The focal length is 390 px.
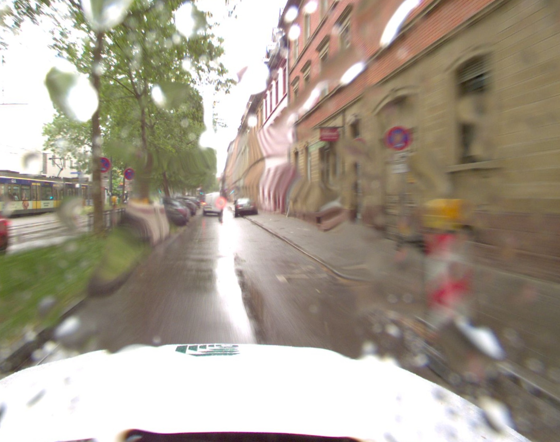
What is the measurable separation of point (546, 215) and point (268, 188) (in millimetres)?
27793

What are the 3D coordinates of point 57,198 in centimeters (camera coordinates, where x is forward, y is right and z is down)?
(3327, -2135, -200)

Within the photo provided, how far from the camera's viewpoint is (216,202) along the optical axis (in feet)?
102

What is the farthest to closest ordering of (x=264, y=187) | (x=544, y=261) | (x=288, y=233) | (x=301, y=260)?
(x=264, y=187), (x=288, y=233), (x=301, y=260), (x=544, y=261)

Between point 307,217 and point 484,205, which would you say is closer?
point 484,205

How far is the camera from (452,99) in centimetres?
887

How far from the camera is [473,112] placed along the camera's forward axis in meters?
8.95

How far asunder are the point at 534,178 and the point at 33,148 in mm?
50863

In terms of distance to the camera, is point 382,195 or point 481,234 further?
point 382,195

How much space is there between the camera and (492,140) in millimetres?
7673

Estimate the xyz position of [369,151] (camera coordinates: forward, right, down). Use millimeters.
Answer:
(12462, 2541, -2103)

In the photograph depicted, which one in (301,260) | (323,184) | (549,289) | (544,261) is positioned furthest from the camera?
(323,184)

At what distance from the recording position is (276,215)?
26.7 metres

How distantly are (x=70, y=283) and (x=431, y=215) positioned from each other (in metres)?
7.78

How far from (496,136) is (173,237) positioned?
1851 centimetres

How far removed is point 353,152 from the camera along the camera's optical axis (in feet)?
42.4

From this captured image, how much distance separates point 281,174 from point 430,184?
1855 cm

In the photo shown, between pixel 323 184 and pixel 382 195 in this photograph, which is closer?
pixel 382 195

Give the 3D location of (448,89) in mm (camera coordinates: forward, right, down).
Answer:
(8912, 3410, -2760)

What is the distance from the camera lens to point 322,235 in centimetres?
1370

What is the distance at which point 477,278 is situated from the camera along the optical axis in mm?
6927

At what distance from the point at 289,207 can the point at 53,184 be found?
22.3 m

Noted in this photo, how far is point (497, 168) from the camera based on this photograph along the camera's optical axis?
7.60 m
